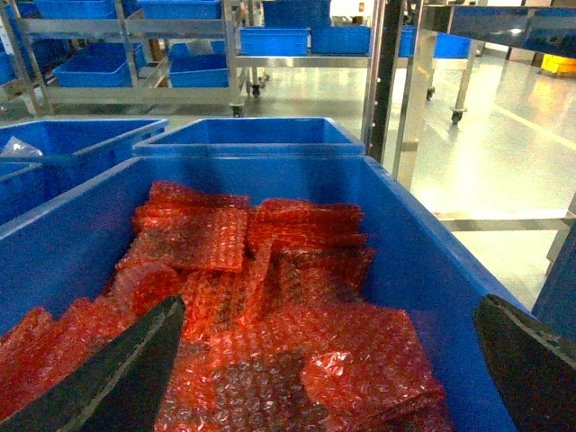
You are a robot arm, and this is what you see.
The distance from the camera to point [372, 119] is 78 cm.
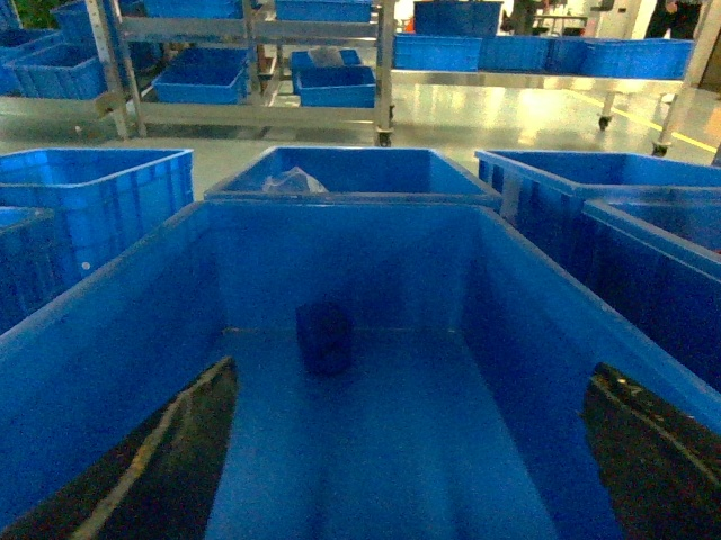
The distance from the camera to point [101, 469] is 7 cm.
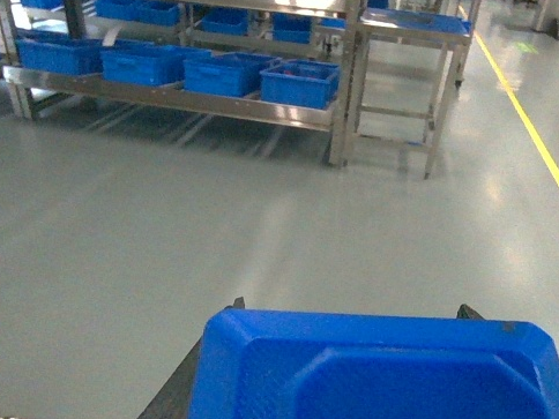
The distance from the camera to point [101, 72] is 275 cm.
